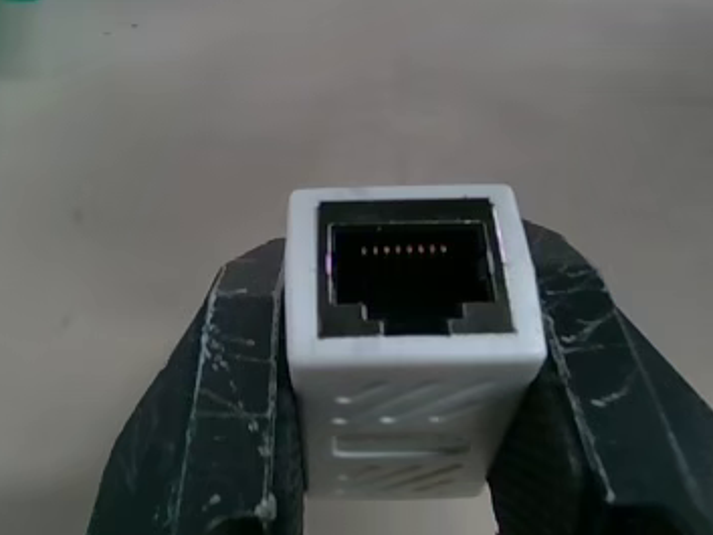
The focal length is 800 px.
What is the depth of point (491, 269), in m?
0.072
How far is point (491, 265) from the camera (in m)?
0.073
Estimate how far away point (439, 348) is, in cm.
6.7
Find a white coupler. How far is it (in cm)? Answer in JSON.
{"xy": [411, 342], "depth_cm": 6.7}
